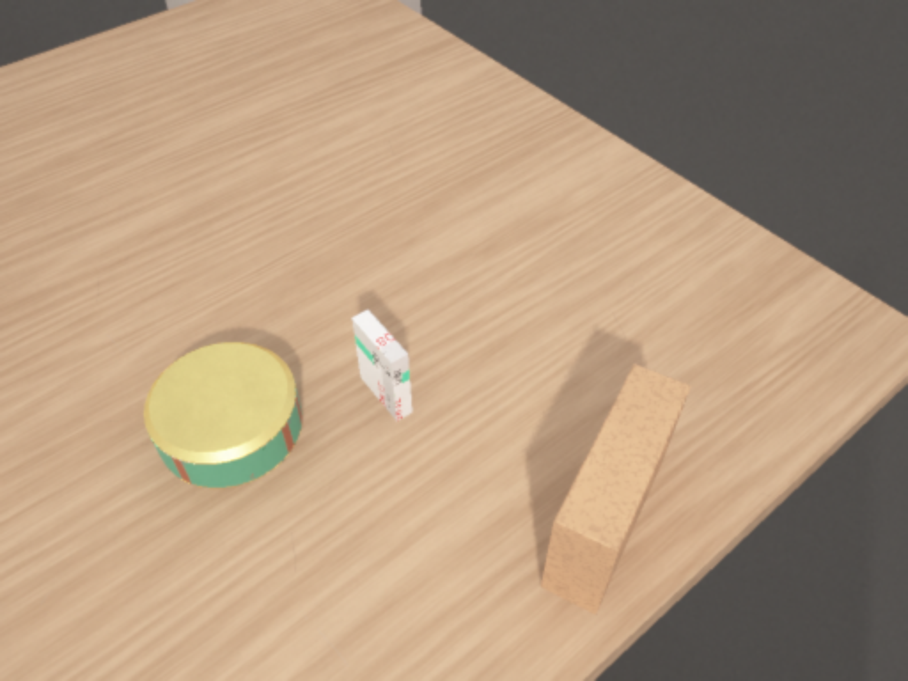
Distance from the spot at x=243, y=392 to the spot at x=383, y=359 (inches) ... 3
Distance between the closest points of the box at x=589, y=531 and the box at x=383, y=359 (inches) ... 5
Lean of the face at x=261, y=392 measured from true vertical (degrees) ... 90
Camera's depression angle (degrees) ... 50
